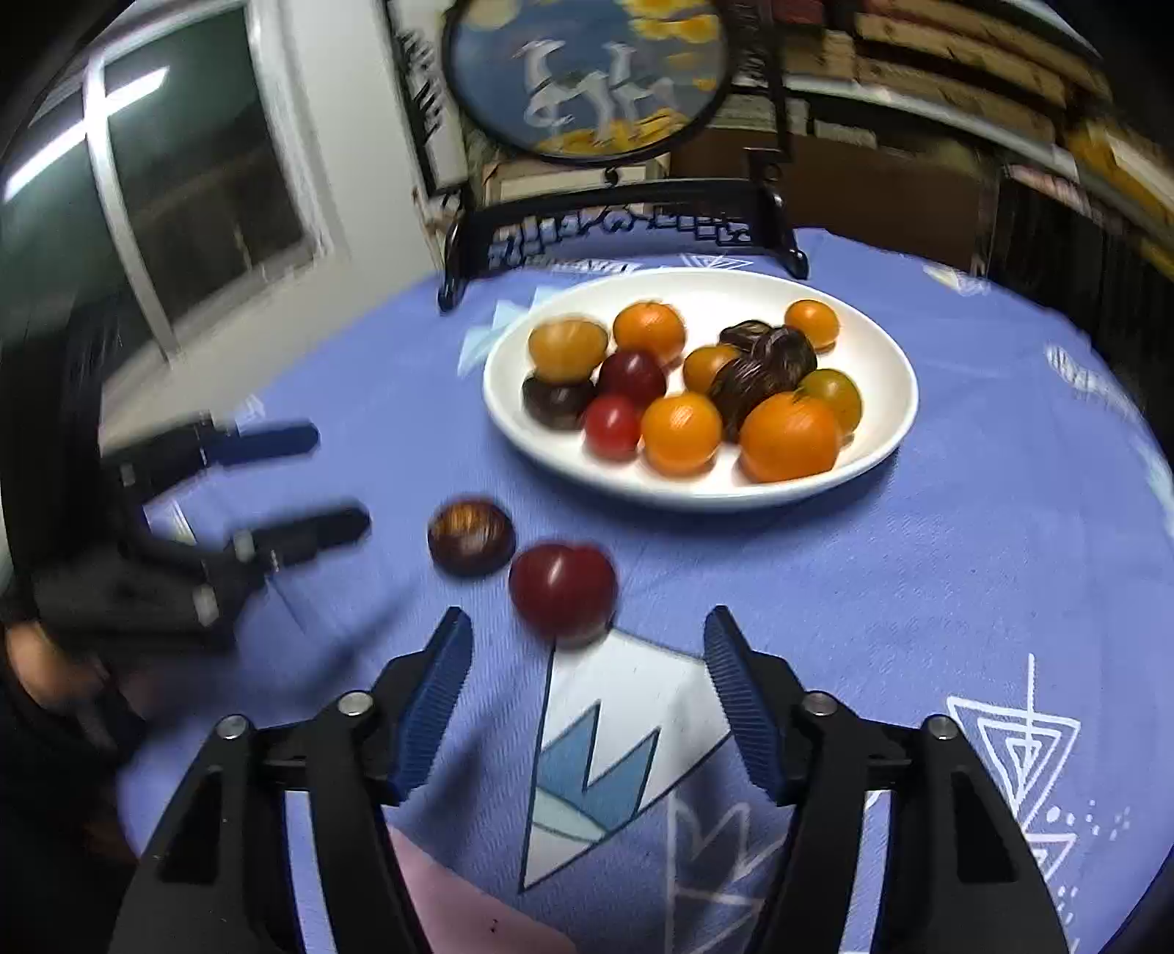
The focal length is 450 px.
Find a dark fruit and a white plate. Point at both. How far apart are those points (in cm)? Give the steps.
Dark fruit: pixel (564, 588), depth ≈ 15.1 cm
White plate: pixel (711, 299), depth ≈ 32.2 cm
Gap in the image plane ≈ 21.4 cm
Depth gap = 32.2 - 15.1 = 17.1 cm
Distance = √(gap in the image plane² + depth gap²) = √(21.4² + 17.1²) = 27.4 cm
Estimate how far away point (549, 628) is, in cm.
15.3
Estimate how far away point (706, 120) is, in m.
0.334
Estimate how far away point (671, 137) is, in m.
0.352
